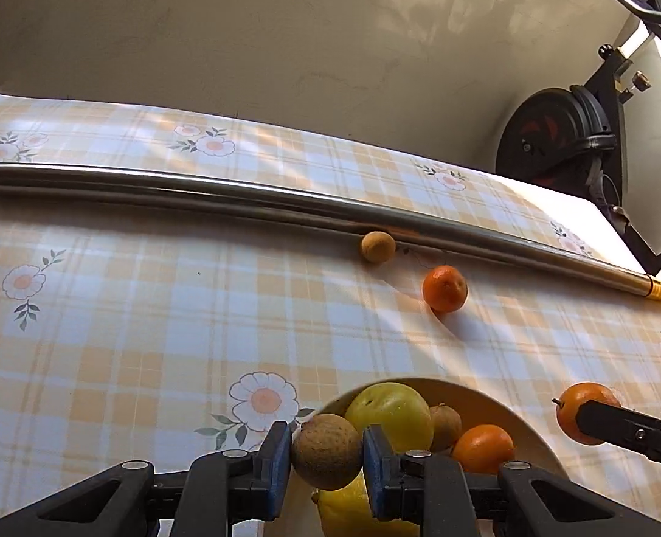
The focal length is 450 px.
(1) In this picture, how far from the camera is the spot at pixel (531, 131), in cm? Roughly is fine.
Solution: Around 130 cm.
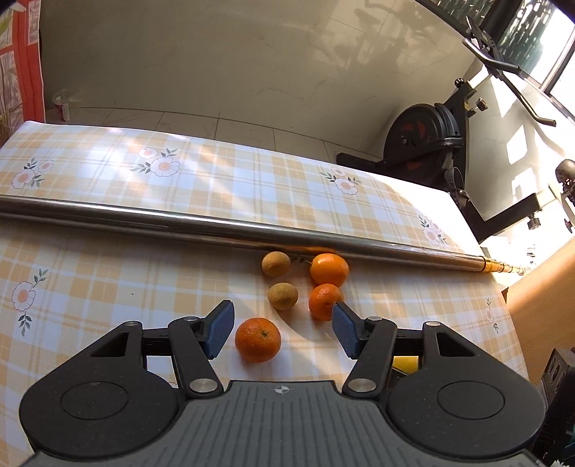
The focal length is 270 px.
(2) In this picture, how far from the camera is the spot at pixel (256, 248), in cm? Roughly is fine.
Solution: Around 27 cm.
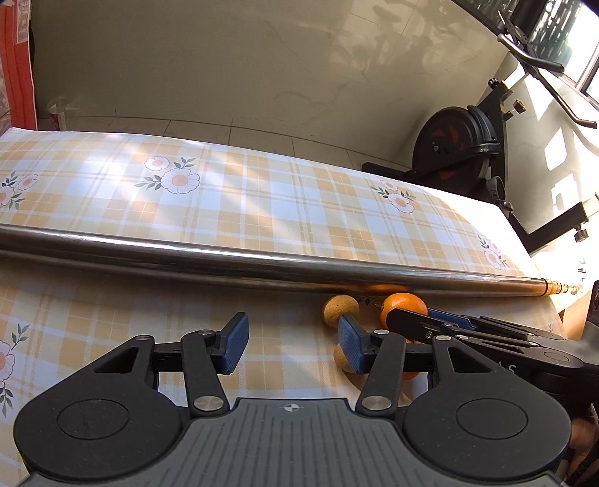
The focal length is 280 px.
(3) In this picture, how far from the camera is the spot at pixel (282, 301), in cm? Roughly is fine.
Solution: Around 21 cm.
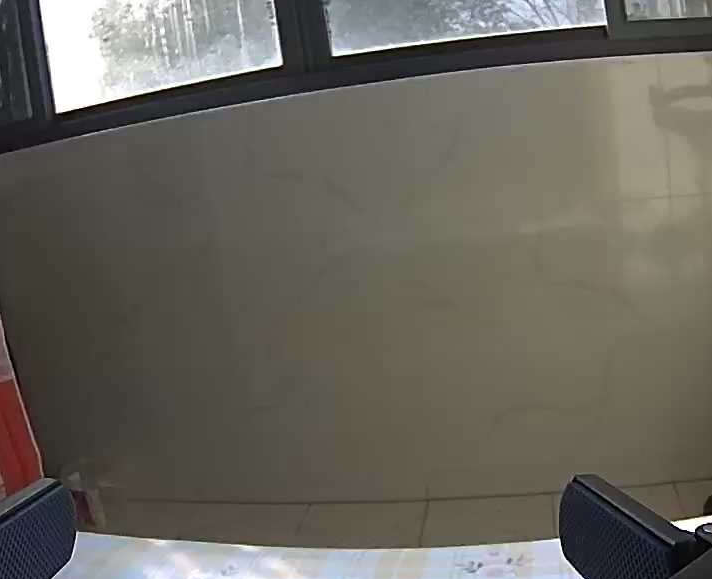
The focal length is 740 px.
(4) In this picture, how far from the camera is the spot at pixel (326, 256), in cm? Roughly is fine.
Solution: Around 180 cm.
